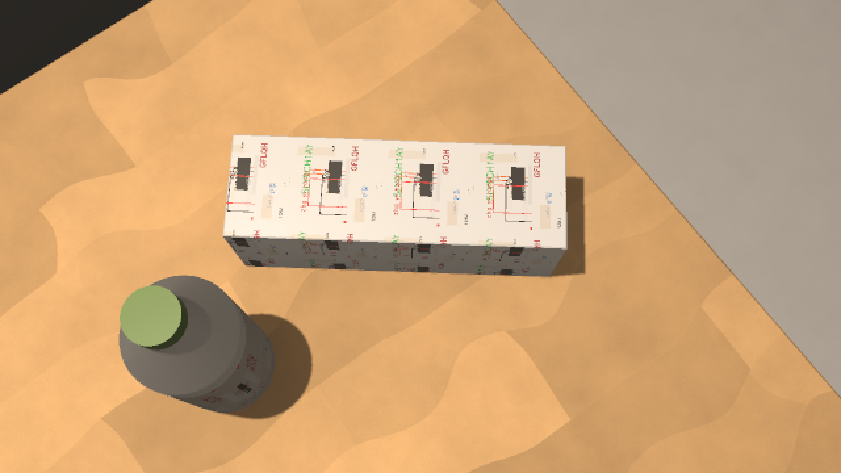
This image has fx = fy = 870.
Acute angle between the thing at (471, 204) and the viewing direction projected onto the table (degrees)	89
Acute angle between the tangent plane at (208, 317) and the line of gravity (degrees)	30
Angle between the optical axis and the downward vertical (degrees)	16
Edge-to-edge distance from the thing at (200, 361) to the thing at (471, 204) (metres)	0.036
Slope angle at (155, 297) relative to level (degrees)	0
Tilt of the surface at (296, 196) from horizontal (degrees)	0
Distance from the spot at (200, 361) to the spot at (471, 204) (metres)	0.192
